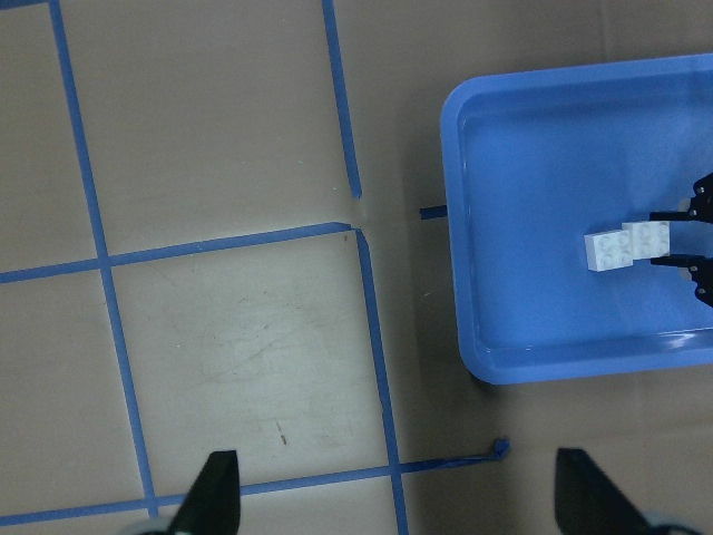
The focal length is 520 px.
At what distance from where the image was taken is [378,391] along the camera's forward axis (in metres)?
0.491

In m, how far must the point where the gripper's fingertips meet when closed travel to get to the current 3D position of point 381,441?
0.353

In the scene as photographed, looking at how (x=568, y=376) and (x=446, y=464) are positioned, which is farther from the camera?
(x=446, y=464)

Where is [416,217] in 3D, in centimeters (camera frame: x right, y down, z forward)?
(5.0, -4.5, 47.5)

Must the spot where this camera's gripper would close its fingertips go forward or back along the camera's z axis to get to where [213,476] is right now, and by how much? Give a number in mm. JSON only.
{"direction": "back", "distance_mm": 33}

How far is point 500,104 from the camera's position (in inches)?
17.95

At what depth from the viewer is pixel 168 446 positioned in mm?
498

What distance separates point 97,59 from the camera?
0.464 m

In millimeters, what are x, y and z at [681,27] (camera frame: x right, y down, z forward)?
(285, -214, 457)

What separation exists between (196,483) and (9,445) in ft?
1.628

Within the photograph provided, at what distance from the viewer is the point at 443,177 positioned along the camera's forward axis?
0.471m

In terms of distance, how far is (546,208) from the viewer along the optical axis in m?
0.472

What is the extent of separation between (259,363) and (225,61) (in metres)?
0.279

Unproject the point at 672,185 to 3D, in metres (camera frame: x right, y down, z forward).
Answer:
(0.284, -0.074, 0.469)

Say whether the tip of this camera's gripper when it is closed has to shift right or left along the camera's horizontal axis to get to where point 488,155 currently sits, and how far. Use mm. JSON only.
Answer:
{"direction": "right", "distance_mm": 104}

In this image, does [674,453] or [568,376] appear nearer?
[568,376]

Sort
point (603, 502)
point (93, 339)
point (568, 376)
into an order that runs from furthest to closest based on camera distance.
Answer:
point (93, 339)
point (568, 376)
point (603, 502)

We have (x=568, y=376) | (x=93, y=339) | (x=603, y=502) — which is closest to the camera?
(x=603, y=502)

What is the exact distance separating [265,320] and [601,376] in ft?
1.055

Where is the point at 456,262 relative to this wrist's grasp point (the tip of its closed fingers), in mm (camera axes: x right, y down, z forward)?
(71, -62, 289)

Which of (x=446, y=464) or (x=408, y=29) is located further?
(x=446, y=464)

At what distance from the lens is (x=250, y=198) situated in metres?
0.475

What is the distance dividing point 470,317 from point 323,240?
5.91 inches

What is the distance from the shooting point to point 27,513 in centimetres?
50.6

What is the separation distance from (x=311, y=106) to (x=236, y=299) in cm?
19.0

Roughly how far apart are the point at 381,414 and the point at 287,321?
0.413 ft

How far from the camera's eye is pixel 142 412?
495mm
